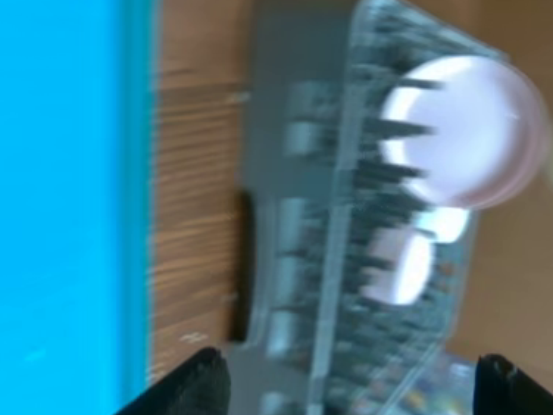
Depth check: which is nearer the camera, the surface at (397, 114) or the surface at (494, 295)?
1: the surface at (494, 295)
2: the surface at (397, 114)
2
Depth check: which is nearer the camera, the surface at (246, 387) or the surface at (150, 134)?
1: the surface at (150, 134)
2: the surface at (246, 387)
1
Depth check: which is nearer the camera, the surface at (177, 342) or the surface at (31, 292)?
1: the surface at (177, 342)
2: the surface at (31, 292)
2
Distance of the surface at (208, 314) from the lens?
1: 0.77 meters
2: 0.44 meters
2
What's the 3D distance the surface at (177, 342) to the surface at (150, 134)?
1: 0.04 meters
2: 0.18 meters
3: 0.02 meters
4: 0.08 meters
2
